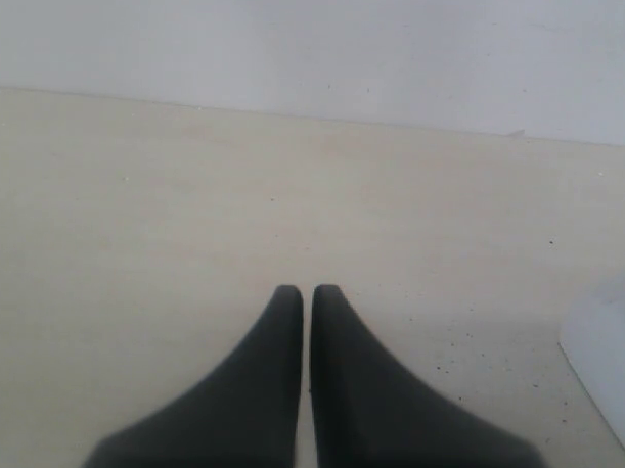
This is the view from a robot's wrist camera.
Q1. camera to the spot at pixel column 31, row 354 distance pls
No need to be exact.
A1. 32 cm

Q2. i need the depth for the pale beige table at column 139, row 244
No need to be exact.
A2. 42 cm

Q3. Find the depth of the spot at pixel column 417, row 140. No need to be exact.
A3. 66 cm

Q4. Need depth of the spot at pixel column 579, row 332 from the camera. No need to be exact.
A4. 37 cm

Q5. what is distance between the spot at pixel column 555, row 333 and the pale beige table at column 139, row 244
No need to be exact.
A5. 34 cm

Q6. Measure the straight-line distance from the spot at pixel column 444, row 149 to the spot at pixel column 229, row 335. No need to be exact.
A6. 41 cm

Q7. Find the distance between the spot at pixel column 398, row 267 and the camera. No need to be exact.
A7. 44 cm

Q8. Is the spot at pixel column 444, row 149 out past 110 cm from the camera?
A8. no

